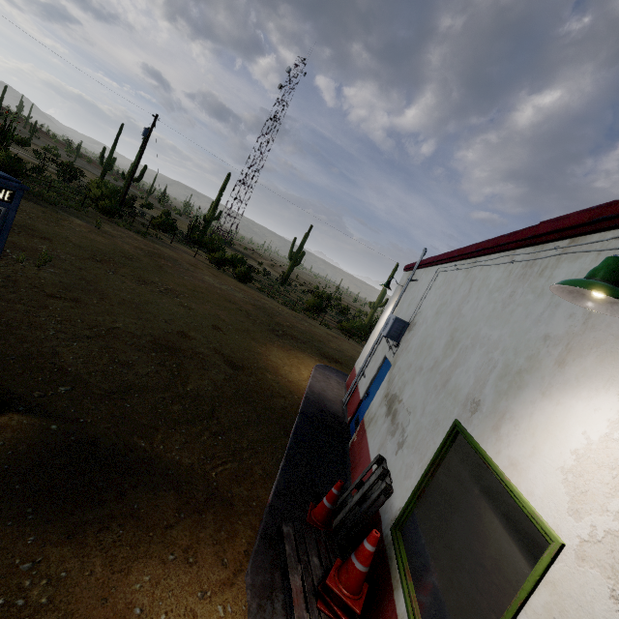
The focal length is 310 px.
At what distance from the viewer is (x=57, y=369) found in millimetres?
5051

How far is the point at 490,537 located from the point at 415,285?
23.0 ft

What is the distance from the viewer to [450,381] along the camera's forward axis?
13.6ft

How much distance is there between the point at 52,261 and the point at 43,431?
775 centimetres

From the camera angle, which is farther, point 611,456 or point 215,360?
point 215,360

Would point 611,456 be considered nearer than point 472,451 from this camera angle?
Yes

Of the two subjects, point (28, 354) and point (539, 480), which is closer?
point (539, 480)

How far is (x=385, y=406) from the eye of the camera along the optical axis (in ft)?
20.3

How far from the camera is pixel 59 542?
9.52ft

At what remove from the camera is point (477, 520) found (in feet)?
8.67

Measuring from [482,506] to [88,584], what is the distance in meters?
3.49

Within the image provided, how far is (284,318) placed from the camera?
18922mm

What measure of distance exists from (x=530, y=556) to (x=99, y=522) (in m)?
3.87

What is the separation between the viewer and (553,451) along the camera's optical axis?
7.27 ft

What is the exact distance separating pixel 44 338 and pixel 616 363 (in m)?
7.83

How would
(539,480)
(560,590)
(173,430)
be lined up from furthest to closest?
(173,430)
(539,480)
(560,590)

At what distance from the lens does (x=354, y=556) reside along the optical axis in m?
3.36

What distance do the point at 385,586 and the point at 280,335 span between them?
455 inches

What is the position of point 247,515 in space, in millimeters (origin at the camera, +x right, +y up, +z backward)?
(-842, -2786, -4176)

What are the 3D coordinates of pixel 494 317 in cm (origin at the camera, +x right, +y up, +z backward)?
(232, -10, -387)

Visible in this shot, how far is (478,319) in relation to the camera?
4.25 meters

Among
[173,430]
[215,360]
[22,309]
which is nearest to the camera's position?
[173,430]

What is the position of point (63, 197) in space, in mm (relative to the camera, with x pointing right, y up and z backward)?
(-16652, 7557, -20938)
